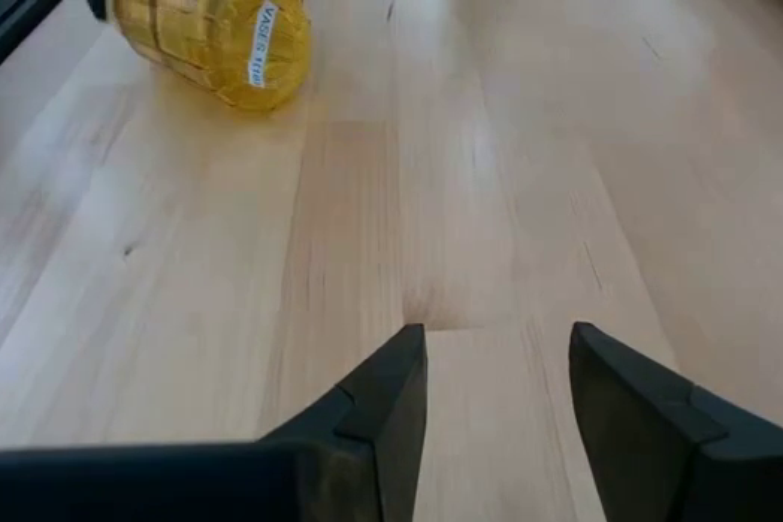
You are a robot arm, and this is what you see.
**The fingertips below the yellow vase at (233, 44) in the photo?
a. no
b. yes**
b.

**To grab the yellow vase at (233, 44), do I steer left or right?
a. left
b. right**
a.

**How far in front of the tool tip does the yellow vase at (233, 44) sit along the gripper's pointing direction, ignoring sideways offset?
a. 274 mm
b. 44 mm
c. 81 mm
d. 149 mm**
d.

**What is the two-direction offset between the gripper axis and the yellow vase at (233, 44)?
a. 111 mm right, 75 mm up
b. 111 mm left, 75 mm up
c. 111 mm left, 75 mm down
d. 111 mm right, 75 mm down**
b.

